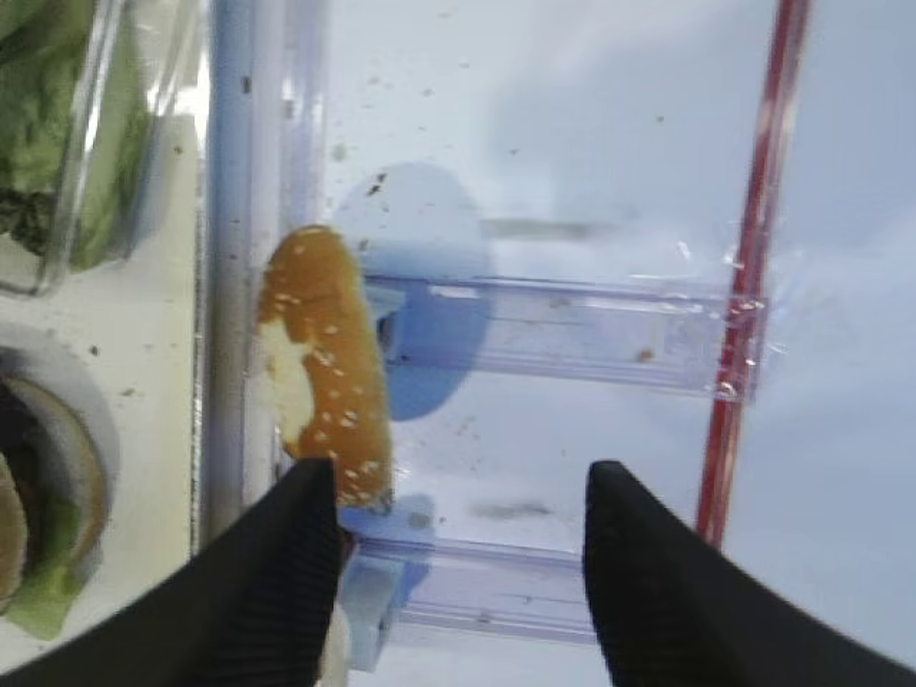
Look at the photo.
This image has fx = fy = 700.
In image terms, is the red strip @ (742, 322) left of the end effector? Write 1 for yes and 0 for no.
0
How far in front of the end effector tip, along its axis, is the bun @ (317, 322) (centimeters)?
Something like 8 cm.
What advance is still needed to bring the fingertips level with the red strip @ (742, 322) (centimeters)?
About 13 cm.
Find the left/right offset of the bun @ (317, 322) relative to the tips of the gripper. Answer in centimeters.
4 cm to the left, approximately.
